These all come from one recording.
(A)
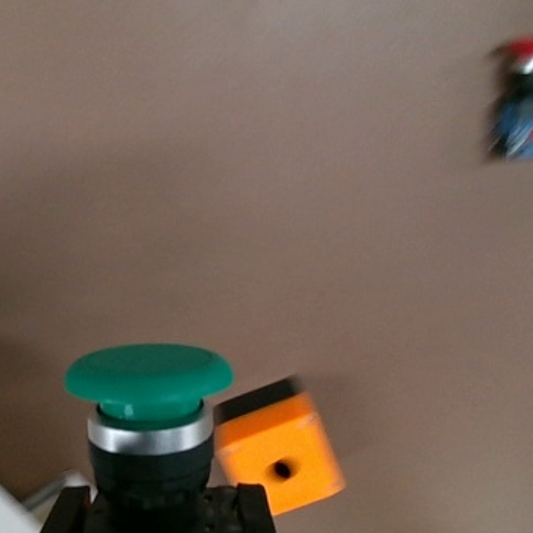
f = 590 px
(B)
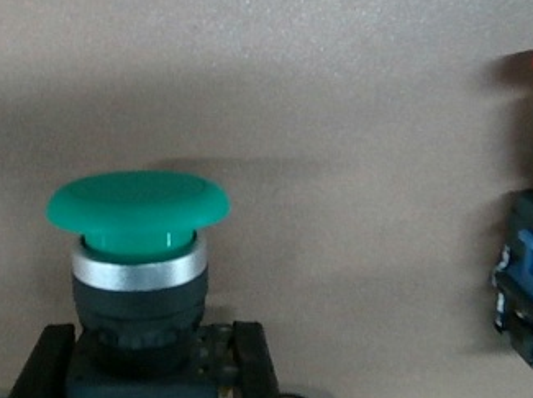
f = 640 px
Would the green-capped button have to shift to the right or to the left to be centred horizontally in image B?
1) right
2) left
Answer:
1
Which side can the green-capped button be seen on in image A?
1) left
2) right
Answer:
1
